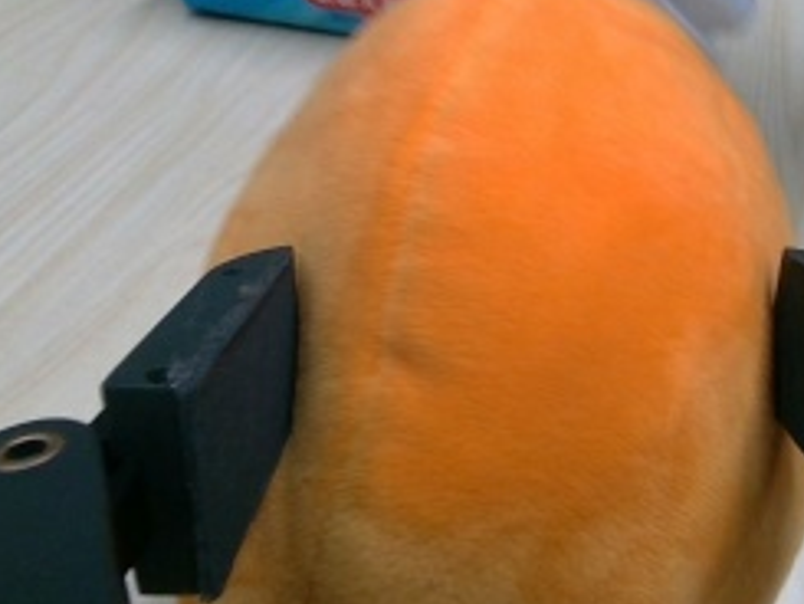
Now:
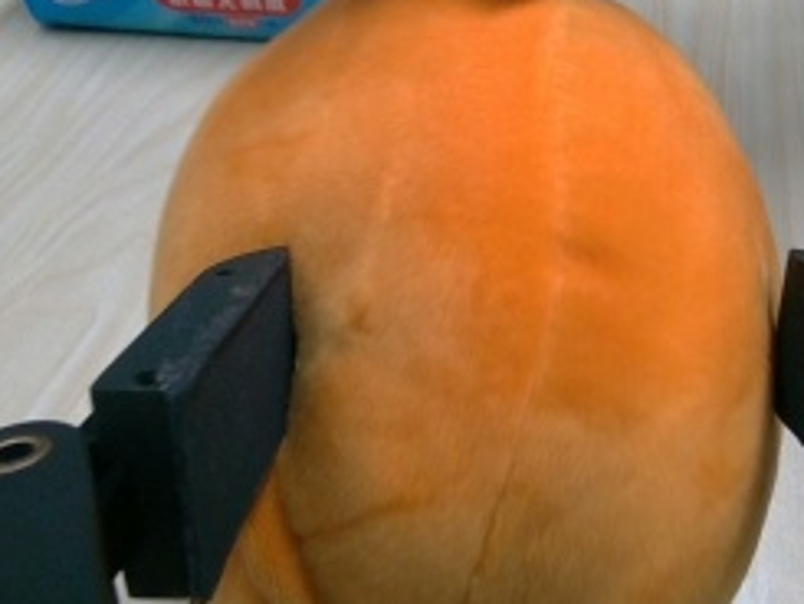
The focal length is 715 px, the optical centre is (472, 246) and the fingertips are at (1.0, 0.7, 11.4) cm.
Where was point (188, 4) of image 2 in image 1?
[332, 2]
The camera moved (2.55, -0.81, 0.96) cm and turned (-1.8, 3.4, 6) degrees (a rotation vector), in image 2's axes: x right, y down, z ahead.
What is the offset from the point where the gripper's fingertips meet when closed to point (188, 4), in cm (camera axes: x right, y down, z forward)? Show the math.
In image 1: (332, 2)
Lens distortion: small
Without the rotation = (332, 2) rotated by (1.8, -3.4, -6) degrees = (259, -8)
Shift in x = 259 - 188 = 71 px
Pixels from centre = 259 - 472 = -213 px
Depth = (focal length * move right - pixels from centre * move ahead) / shift = (715 * 2.55 - (-213) * 0.96) / 71 = (1823.25 - (-204.48)) / 71 = 2027.73 / 71 = 28.6 cm
Right of the camera = (x - centre x) * depth / focal length = (188 - 472) * 28.6 / 715 = -11.4 cm
Down from the camera = (y - centre y) * depth / focal length = (4 - 246) * 28.6 / 715 = -9.7 cm
Offset = (right, down, depth) - fingertips = (-11.4, -9.7, 28.6) - (1.0, 0.7, 11.4) = (-12.4, -10.4, 17.2) cm
Would the fingertips close on that exact spot? no
